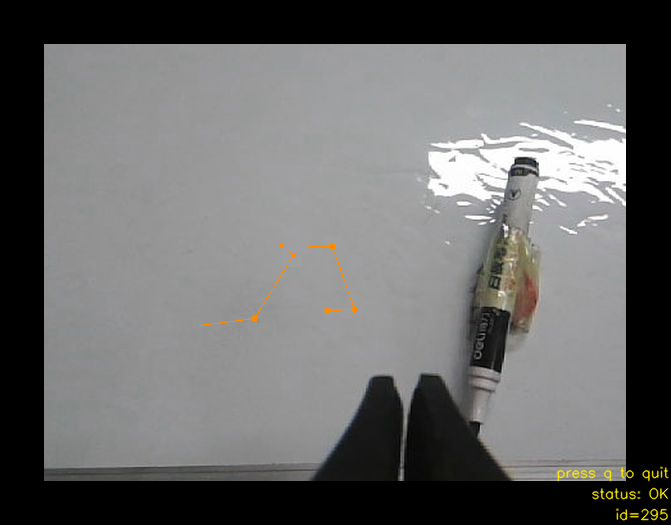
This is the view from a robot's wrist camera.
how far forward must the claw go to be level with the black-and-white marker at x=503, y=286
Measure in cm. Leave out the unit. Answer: 16.7
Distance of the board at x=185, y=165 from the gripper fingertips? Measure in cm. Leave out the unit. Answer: 26.1
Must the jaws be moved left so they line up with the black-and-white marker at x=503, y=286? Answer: No
